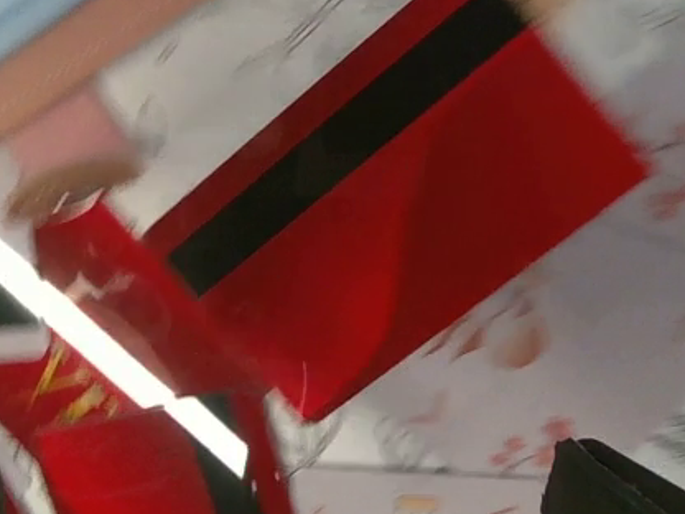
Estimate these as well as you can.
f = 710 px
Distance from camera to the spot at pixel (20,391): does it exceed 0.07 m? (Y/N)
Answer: Y
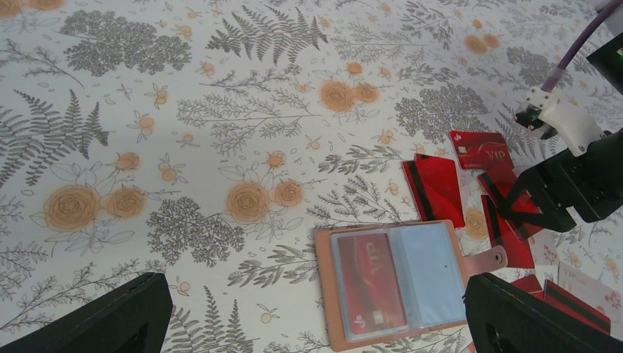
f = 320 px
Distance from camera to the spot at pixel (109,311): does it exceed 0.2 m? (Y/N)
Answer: N
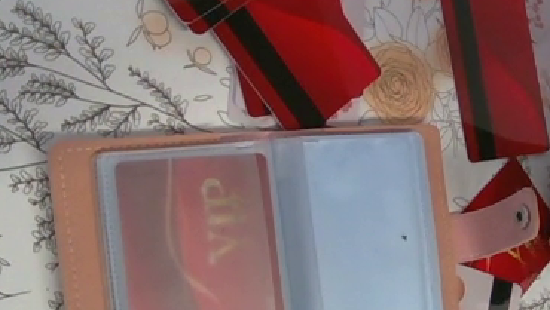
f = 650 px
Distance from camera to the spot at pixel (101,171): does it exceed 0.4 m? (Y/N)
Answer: N
